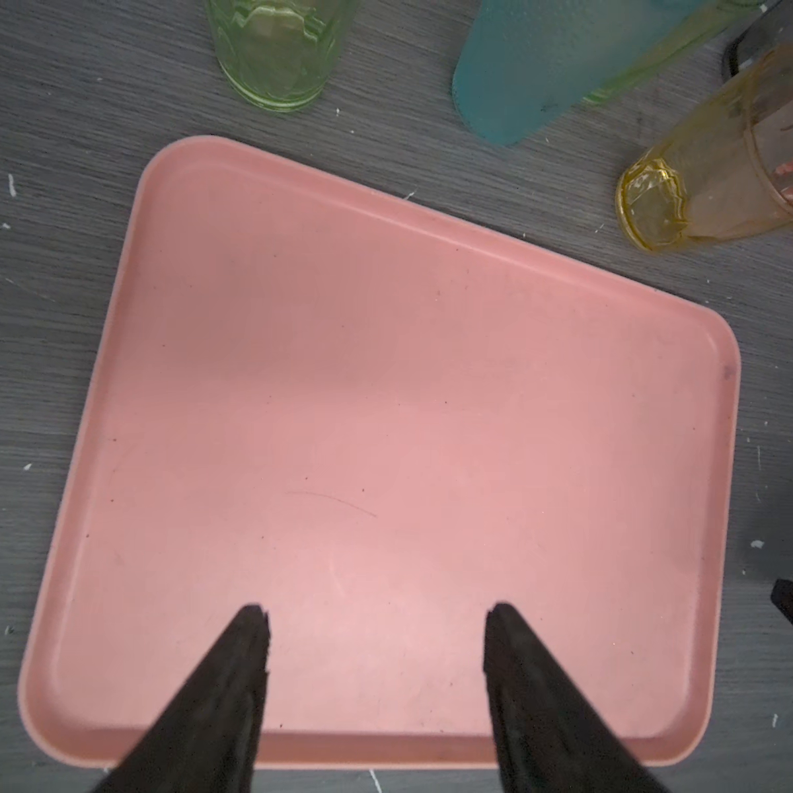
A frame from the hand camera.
end effector to the salmon-pink tray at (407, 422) axial: 0.15 m
required lateral move for the salmon-pink tray: right
